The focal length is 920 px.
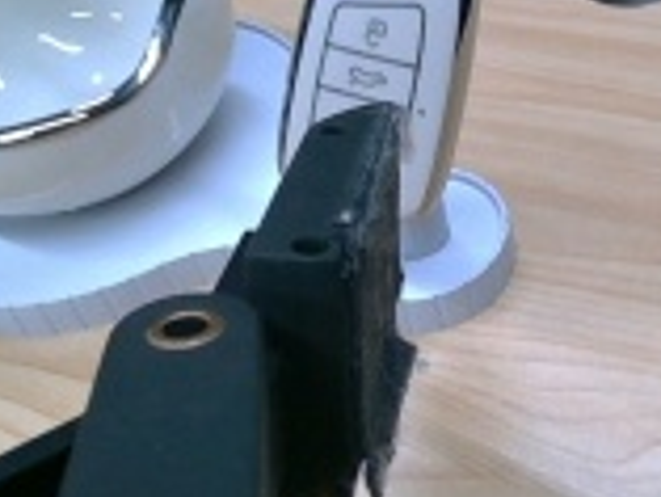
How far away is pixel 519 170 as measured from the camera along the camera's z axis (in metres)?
0.318

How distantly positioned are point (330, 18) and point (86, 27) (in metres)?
0.199

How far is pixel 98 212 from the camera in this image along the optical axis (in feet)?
1.110

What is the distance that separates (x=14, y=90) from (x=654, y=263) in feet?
0.789

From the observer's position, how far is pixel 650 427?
240 millimetres

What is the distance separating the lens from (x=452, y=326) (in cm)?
28.0

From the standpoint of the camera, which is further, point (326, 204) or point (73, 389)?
point (73, 389)

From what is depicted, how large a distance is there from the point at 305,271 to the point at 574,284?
21.7 cm

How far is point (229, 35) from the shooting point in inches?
12.59

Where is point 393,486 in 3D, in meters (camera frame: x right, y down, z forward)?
(0.018, 0.062, 0.250)

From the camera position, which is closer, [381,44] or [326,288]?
[326,288]

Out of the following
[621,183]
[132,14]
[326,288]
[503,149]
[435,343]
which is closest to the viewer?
[326,288]

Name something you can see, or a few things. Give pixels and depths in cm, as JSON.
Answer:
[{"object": "key fob", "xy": [376, 82], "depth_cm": 19.7}, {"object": "bowl", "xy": [10, 14], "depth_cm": 35.6}]

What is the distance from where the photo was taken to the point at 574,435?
244mm

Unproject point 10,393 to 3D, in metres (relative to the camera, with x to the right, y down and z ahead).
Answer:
(-0.097, 0.044, 0.308)

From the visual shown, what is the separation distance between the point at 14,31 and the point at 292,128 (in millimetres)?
192

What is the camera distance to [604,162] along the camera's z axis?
31.1 centimetres

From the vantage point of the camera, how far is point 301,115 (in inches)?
8.18
